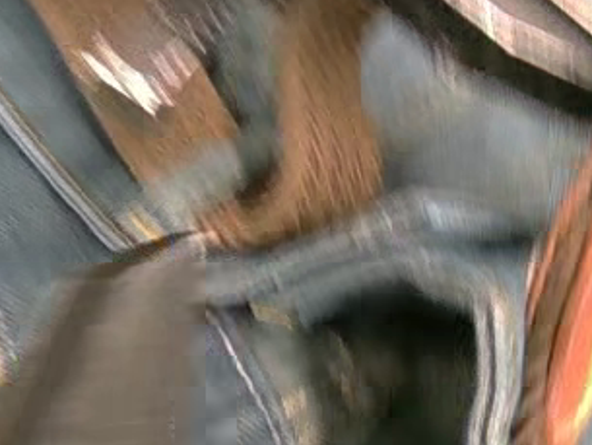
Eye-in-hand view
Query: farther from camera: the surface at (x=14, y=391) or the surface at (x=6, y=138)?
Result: surface at (x=6, y=138)
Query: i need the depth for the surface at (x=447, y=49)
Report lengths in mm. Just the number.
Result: 122
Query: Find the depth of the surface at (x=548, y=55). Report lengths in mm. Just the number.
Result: 112
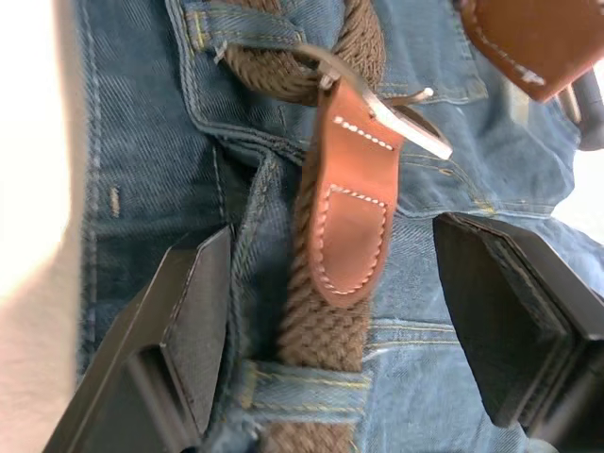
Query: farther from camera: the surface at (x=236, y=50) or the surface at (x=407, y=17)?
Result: surface at (x=407, y=17)
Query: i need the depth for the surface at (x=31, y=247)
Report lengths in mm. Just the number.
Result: 86
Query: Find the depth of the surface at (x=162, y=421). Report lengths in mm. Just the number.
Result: 63
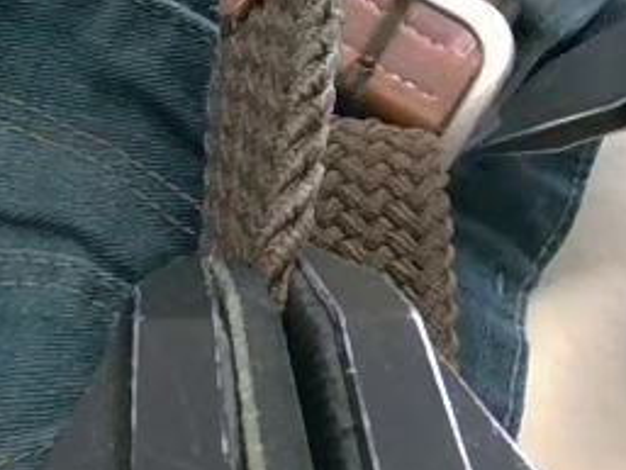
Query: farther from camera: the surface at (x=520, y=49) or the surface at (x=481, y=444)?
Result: surface at (x=520, y=49)
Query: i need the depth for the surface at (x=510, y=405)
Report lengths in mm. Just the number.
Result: 223
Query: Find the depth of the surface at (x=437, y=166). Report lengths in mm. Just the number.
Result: 179
